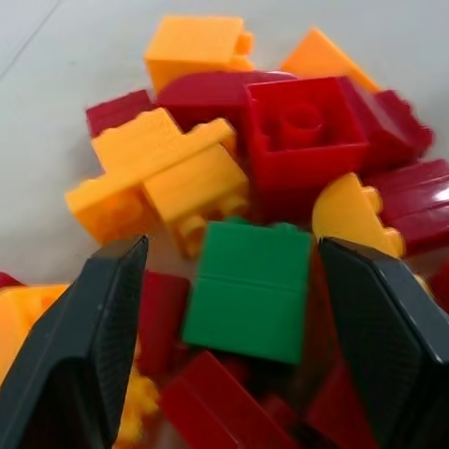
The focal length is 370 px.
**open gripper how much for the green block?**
Around 32 mm

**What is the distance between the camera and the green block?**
Around 104 mm

